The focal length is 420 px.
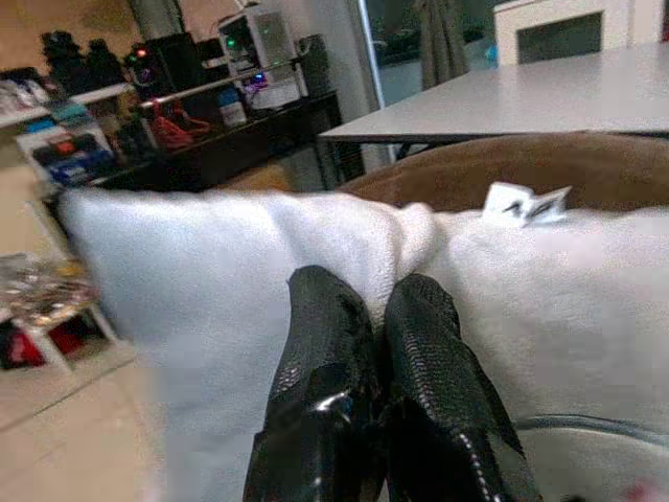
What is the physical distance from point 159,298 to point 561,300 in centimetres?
10.1

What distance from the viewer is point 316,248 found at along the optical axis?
10.3 centimetres

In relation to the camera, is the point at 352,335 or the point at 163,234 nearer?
the point at 352,335

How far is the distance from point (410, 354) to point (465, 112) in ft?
2.919

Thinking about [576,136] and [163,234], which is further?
[576,136]

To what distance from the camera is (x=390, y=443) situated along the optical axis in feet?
0.205

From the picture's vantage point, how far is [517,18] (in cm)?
115.4

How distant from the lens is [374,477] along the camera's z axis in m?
0.061

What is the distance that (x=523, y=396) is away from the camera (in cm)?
10.2

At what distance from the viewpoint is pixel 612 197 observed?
473mm

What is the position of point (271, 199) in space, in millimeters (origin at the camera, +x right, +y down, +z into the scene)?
(-17, -13, 113)

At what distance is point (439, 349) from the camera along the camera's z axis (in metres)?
0.067

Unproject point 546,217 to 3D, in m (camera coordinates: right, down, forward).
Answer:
(0.060, -0.008, 0.119)

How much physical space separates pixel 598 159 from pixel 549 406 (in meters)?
0.507

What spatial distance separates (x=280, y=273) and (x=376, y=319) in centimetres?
3.2

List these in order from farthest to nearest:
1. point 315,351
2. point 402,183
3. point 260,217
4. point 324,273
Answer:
point 402,183 → point 260,217 → point 324,273 → point 315,351

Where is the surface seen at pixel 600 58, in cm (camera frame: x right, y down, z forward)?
(61.9, -44.0, 97.8)

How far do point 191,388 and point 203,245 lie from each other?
0.039m

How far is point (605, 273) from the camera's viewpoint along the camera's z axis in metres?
0.100

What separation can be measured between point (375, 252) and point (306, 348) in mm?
35

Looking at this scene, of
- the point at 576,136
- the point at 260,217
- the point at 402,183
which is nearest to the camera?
the point at 260,217

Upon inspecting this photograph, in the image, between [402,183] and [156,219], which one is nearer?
[156,219]

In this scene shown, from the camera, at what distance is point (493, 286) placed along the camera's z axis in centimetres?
10.6
